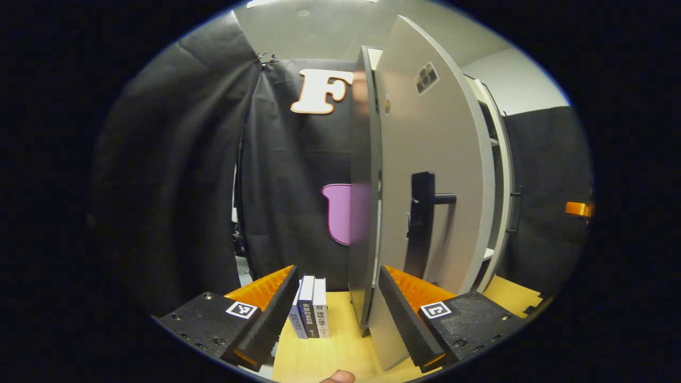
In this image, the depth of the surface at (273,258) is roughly 614 millimeters.
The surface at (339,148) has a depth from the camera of 641 millimeters.
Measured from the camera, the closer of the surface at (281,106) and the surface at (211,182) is the surface at (211,182).
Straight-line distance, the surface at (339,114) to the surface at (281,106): 256 millimeters.
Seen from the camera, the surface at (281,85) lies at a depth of 595 millimeters.
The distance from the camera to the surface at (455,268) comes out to 104 millimeters.
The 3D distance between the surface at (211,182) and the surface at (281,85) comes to 560 millimeters.
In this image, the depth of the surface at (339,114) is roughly 626 millimeters.
